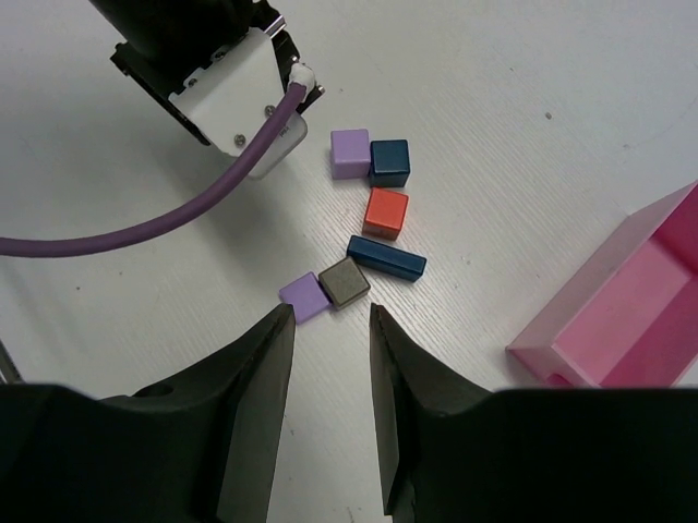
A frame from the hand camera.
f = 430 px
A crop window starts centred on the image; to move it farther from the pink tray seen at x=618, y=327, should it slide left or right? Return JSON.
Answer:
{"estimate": "left"}
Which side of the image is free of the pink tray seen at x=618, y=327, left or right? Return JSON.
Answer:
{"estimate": "left"}
